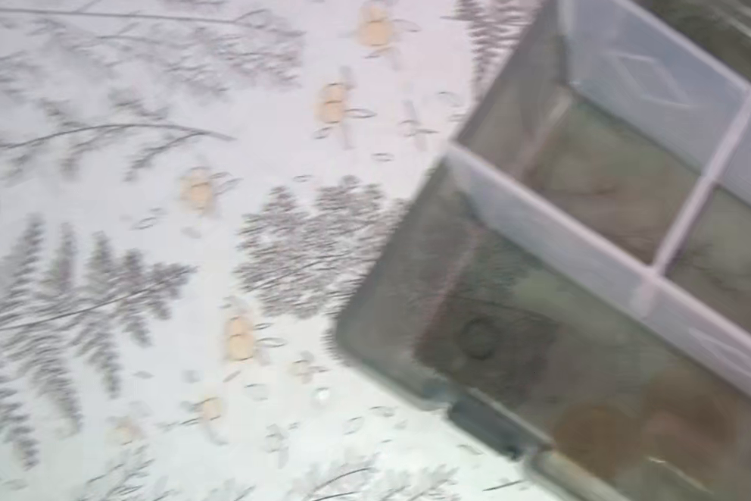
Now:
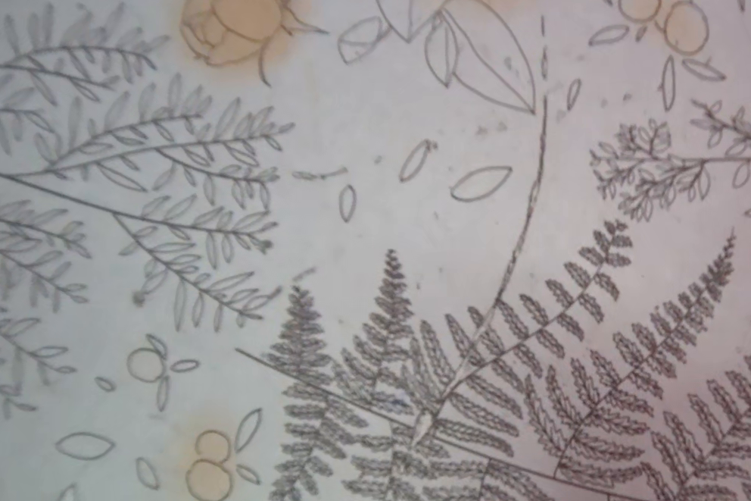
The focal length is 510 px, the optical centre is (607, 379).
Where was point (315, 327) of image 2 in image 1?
out of view
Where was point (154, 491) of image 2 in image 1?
out of view
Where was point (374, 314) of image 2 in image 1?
out of view
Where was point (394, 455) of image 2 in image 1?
out of view
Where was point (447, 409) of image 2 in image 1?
out of view
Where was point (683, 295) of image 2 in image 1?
out of view
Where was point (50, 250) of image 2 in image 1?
out of view
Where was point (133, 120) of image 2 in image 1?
out of view
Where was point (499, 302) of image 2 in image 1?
out of view
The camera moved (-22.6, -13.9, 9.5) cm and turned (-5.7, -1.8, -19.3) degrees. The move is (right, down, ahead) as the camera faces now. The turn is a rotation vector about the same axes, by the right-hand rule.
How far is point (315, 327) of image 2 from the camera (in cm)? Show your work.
In image 1: out of view, so can't triangulate
Estimated depth ≈ 10.2 cm
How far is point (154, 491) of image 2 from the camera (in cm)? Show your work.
In image 1: out of view, so can't triangulate
Estimated depth ≈ 10.1 cm
